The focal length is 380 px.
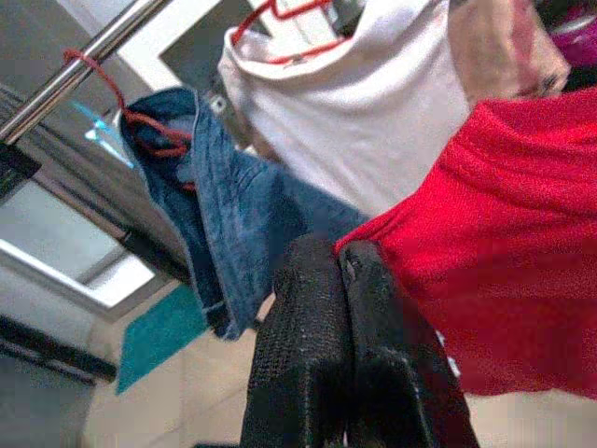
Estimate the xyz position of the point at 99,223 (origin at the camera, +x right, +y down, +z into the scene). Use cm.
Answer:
(-24.0, -0.1, 44.7)

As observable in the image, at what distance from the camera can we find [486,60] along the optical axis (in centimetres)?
32.3

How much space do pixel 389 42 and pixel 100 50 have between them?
272 mm

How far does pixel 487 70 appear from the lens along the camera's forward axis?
12.89 inches

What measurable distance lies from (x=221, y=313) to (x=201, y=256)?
2.82 inches

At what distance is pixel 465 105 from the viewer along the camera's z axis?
369 millimetres

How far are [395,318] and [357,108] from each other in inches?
15.60

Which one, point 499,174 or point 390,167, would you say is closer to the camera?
point 499,174

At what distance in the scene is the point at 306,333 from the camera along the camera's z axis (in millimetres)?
61

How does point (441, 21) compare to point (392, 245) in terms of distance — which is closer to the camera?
point (392, 245)

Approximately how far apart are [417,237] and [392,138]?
1.230 ft

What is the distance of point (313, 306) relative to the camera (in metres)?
0.07

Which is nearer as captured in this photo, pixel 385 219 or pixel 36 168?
pixel 385 219

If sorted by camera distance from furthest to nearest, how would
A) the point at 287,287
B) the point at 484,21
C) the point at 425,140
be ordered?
the point at 425,140, the point at 484,21, the point at 287,287

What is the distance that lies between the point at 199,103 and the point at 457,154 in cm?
32.7

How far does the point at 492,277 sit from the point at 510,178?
0.03m

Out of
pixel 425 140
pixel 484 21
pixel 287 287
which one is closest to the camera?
pixel 287 287

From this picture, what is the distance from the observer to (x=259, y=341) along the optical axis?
0.07m

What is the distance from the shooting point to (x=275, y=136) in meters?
0.53

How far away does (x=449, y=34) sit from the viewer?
0.33 metres

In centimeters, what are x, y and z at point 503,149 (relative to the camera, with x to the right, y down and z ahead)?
(4.1, -1.5, 7.7)

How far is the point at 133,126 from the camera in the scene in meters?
0.41

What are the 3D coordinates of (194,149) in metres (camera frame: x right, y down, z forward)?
(-0.102, -0.071, 0.361)
